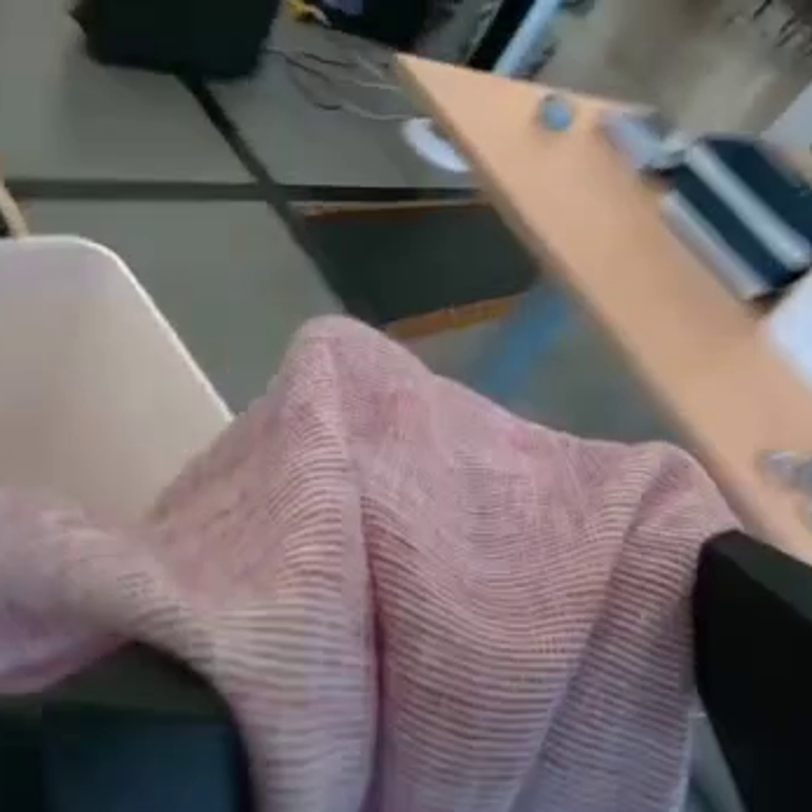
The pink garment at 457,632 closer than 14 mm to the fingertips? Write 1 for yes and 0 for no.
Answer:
0
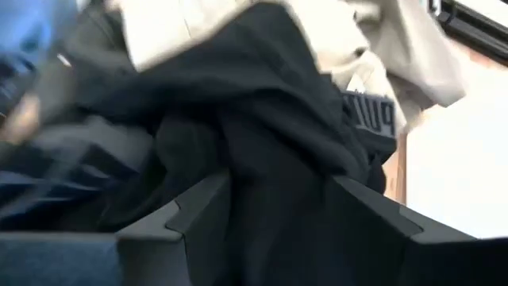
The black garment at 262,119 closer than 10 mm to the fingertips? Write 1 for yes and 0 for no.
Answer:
0
